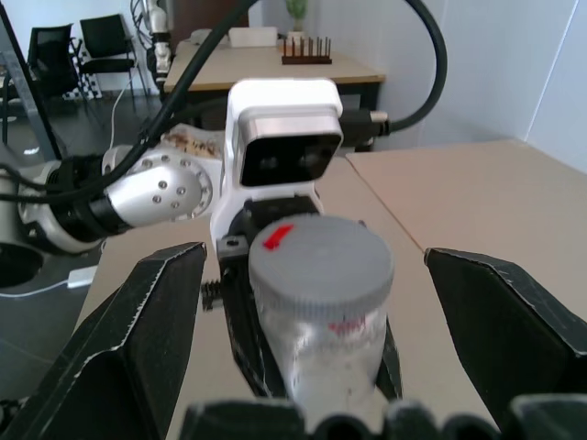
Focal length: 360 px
est. distance the spot at (x=511, y=282) to the spot at (x=252, y=353) (centimetres)	9.1
nearest pick (the spot at (x=252, y=353), the spot at (x=266, y=208))	spot at (x=252, y=353)
point-to-point distance the spot at (x=266, y=208)–the spot at (x=265, y=277) (centimetres)	7.3
